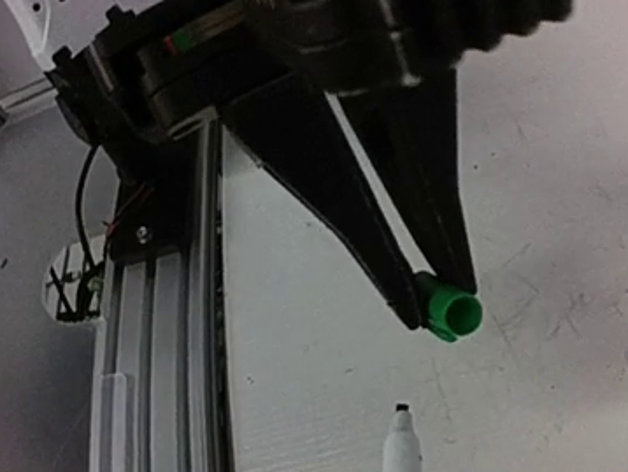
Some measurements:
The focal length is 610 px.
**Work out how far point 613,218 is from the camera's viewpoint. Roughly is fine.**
388 millimetres.

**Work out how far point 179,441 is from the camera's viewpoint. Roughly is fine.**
370 millimetres.

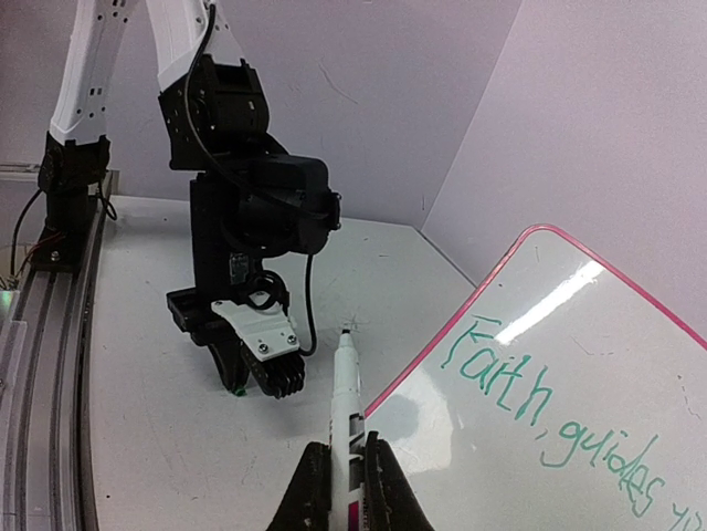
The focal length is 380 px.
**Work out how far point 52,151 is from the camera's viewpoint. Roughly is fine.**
357 millimetres.

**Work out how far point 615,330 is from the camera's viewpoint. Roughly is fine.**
245 millimetres.

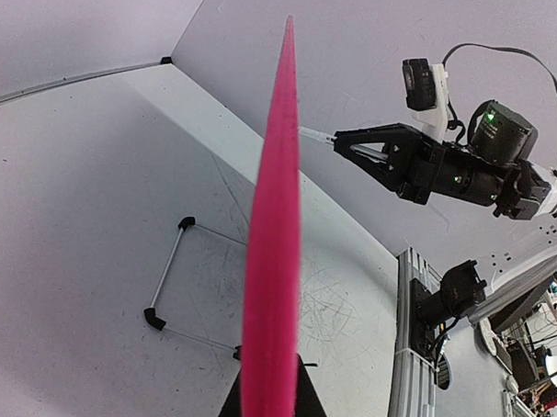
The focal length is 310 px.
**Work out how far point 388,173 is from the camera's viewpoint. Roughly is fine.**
316 millimetres.

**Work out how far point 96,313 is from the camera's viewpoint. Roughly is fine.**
248 millimetres.

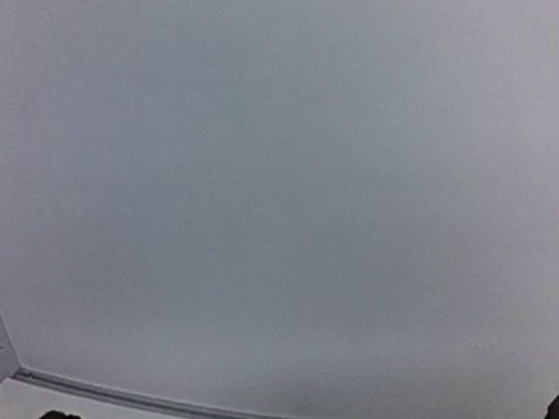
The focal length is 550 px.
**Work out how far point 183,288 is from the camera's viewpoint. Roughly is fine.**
764 millimetres.

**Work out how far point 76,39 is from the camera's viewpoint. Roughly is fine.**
663 millimetres.

